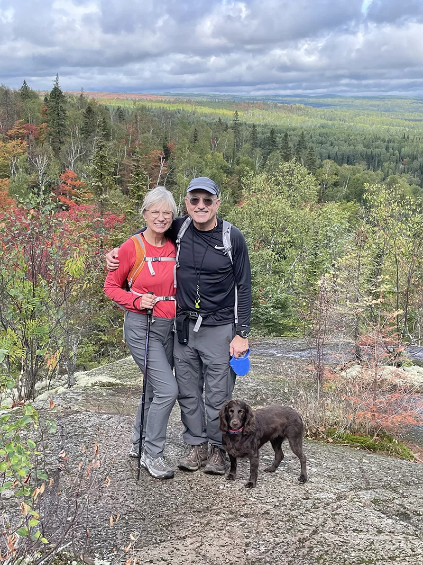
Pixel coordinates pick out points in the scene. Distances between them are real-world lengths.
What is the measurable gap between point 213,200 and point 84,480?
89.0 inches

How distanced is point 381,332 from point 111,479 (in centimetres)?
568

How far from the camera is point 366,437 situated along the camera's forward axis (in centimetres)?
576

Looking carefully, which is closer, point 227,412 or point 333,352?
point 227,412

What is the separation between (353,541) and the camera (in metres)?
3.44

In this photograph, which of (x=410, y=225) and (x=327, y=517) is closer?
(x=327, y=517)

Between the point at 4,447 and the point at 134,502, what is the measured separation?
1.82 meters

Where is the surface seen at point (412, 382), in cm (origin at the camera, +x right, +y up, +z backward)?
(317, -157, -773)

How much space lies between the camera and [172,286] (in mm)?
4012

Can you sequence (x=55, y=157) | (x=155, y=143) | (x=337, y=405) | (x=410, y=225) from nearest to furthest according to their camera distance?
(x=337, y=405) → (x=410, y=225) → (x=55, y=157) → (x=155, y=143)

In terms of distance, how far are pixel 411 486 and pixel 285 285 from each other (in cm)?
1516

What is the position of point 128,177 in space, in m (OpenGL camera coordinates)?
(-8.79, 11.12, -52.19)

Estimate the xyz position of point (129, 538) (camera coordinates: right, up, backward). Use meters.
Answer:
(-0.56, -1.75, -3.36)

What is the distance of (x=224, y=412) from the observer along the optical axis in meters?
3.93

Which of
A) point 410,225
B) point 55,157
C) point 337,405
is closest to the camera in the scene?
point 337,405

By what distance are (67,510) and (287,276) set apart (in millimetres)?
17130

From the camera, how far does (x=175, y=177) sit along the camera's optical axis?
5281cm

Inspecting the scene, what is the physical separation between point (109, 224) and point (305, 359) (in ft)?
42.2

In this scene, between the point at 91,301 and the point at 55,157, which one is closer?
the point at 91,301

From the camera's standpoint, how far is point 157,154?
5556cm

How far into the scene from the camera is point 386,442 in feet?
19.0

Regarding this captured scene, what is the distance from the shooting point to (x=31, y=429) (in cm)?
486

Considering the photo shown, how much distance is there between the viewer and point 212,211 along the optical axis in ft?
12.7
